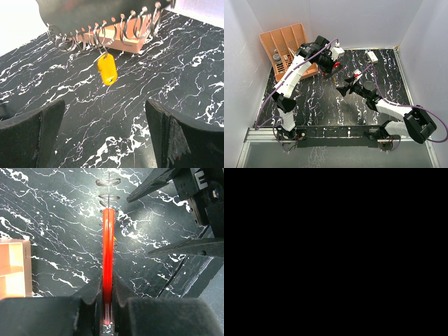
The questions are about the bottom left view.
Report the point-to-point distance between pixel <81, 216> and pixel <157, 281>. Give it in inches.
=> 12.2 inches
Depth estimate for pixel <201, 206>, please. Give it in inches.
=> 7.7 inches
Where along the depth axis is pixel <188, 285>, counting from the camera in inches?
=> 17.9 inches
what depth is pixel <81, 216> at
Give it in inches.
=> 15.2 inches
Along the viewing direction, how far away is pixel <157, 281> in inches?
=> 17.6 inches
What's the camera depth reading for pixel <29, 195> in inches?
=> 14.4 inches
